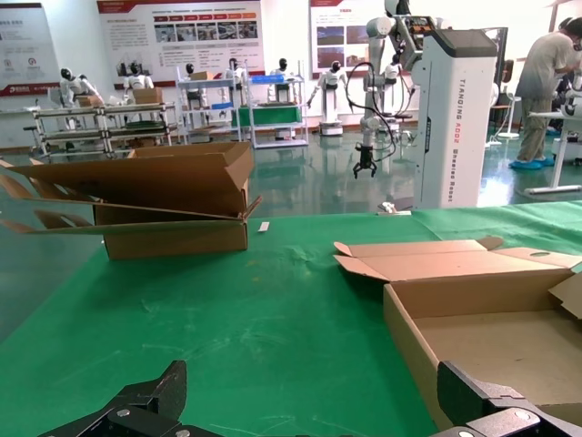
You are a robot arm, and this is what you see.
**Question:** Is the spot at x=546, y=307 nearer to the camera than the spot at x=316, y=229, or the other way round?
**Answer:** The closer one is the spot at x=546, y=307.

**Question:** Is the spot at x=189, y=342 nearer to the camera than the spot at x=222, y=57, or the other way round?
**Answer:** The closer one is the spot at x=189, y=342.

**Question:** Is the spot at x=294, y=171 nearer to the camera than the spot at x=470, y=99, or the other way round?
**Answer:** The closer one is the spot at x=470, y=99.

